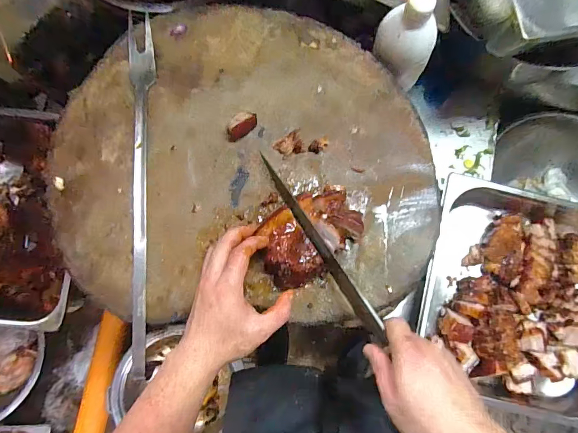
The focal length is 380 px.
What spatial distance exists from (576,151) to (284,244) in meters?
0.78

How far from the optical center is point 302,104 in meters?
0.50

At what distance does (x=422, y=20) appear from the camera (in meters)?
0.46

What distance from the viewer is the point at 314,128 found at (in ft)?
1.62

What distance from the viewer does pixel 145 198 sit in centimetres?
47.4

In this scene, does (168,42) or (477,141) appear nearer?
(168,42)

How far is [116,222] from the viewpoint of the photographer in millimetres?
471

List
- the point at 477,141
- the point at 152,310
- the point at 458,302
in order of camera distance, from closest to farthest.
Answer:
the point at 152,310, the point at 458,302, the point at 477,141

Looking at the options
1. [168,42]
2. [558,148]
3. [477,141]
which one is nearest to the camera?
[168,42]

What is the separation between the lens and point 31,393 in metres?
1.22

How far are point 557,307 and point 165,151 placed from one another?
0.66 m

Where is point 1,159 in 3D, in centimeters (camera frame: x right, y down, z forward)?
(-51.5, -10.1, 71.8)

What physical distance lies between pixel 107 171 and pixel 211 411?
0.94 metres

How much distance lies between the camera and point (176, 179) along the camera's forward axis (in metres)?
0.48

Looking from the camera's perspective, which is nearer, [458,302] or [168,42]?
[168,42]

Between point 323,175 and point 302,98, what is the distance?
10.9cm

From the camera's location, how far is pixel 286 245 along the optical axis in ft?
1.41

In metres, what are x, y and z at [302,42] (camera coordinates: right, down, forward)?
(0.019, -0.233, 0.517)

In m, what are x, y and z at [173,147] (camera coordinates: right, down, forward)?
(-0.145, -0.087, 0.491)

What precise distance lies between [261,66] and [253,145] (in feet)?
0.37

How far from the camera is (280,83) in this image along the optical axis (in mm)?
508

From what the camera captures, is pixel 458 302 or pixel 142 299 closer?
pixel 142 299

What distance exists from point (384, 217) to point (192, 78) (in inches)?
12.09
